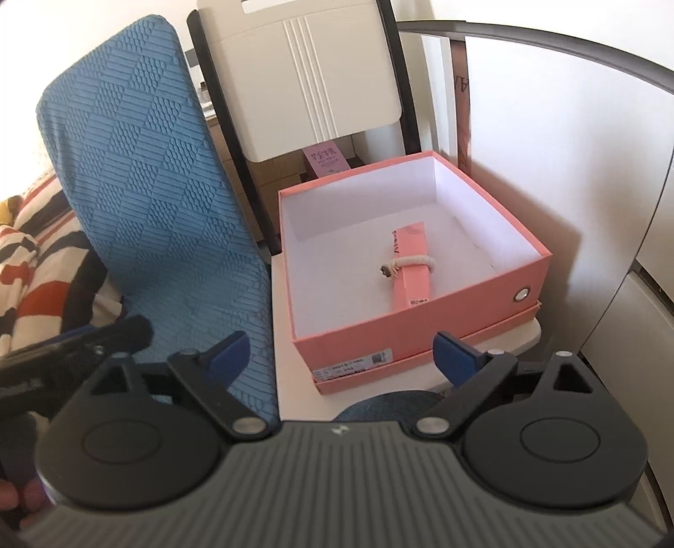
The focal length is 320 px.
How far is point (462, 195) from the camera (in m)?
0.47
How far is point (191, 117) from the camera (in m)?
0.42
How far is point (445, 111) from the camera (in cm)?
47.0
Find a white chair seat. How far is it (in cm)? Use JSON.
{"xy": [289, 372], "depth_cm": 39.9}
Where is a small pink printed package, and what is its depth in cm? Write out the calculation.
Pixel: (325, 160)
Opposite edges: (307, 164), (342, 154)
Span in pixels = √((342 − 307)² + (164 − 154)²) = 36 px
Actual span ≈ 15.4 cm
Depth = focal length × actual span / span in pixels = 320 × 15.4 / 36 = 136.9 cm
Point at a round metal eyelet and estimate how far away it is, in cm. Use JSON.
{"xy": [522, 294], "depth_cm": 32.7}
